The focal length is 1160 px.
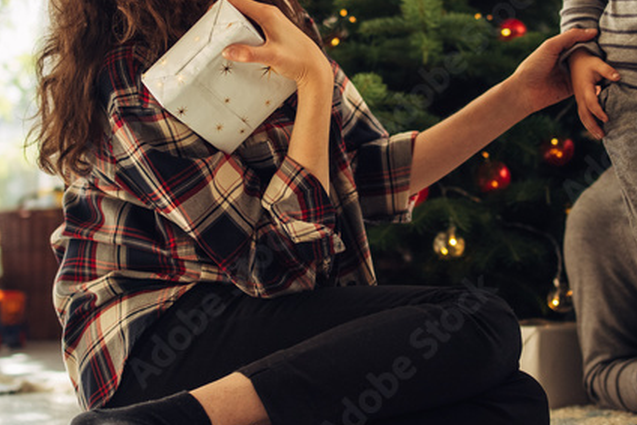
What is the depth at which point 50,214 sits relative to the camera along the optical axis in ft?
14.0

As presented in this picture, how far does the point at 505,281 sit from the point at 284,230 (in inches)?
40.8

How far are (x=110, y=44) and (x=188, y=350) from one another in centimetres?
39

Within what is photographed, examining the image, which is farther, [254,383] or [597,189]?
[597,189]

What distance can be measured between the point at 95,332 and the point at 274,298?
0.21 meters

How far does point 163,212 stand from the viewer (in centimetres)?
131

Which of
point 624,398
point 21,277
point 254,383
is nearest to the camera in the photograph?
point 254,383

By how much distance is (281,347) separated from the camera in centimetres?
131

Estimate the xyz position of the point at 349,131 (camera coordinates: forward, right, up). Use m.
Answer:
(1.53, 0.04, 0.11)

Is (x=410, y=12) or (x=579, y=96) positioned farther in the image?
(x=410, y=12)

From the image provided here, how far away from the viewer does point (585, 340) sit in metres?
1.94

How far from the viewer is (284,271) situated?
132 centimetres

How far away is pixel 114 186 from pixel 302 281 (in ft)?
0.80

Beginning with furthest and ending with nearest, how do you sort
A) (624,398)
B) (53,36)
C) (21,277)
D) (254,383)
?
(21,277)
(624,398)
(53,36)
(254,383)

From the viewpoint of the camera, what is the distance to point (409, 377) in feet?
4.11

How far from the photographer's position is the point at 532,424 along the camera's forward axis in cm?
136

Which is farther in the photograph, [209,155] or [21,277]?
[21,277]

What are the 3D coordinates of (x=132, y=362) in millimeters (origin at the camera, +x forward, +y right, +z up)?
(1325, -209, -168)

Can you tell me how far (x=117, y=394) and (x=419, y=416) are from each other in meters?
0.34

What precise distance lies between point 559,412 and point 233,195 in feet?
2.88

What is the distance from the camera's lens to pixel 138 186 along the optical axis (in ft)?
4.36

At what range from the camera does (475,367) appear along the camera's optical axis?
1.30 meters

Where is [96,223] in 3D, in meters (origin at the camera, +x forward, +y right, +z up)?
(1.38, -0.26, -0.01)
